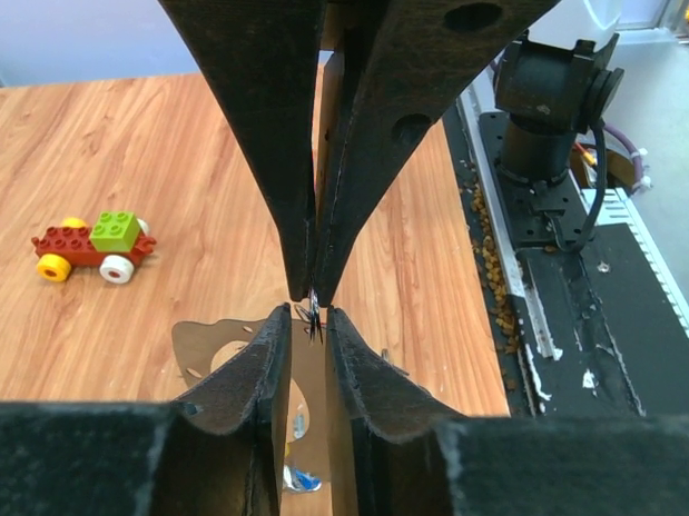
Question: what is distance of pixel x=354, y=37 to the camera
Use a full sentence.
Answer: In this image, the depth of pixel x=354, y=37 is roughly 8.5 cm.

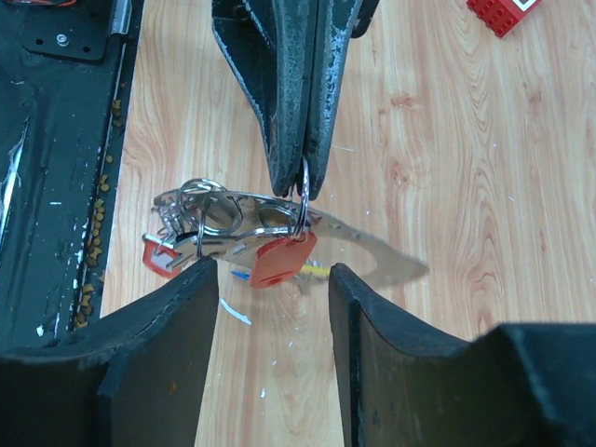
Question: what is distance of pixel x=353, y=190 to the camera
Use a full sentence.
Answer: In this image, the depth of pixel x=353, y=190 is roughly 40.3 cm.

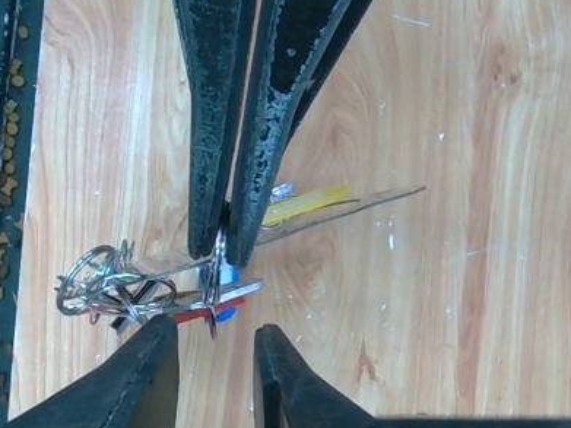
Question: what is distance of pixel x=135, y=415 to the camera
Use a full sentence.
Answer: In this image, the depth of pixel x=135, y=415 is roughly 9.3 cm.

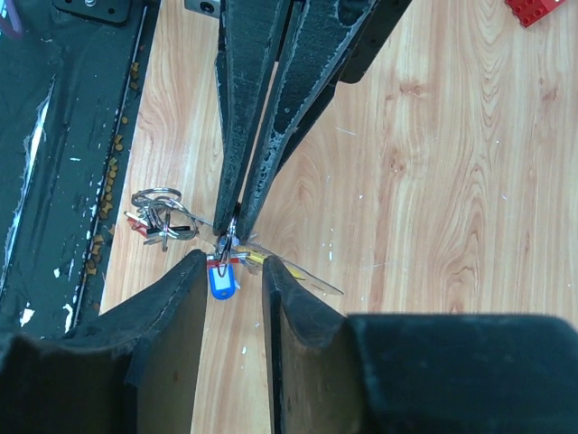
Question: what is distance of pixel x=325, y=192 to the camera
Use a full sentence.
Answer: In this image, the depth of pixel x=325, y=192 is roughly 40.4 cm.

